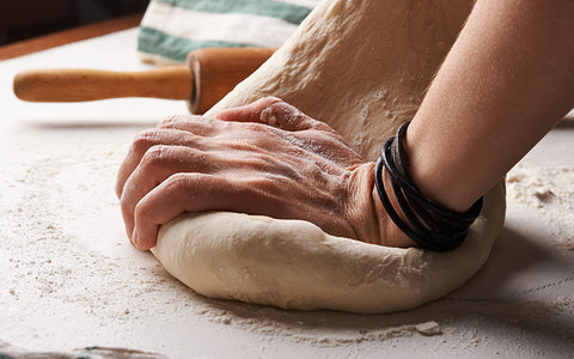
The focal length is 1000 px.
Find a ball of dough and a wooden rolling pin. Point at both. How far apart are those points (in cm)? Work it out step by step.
Ball of dough: pixel (317, 262), depth: about 49.4 cm
Wooden rolling pin: pixel (148, 84), depth: about 81.5 cm
Gap across the image: about 17.3 cm
Depth gap = 81.5 - 49.4 = 32.1 cm
Straight-line distance = sqrt(gap across the image^2 + depth gap^2) = sqrt(17.3^2 + 32.1^2) = 36.5 cm
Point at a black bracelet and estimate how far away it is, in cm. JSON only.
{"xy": [417, 205], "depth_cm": 50.5}
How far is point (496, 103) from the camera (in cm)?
46.2
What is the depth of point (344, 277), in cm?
49.5
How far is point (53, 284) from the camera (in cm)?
52.8
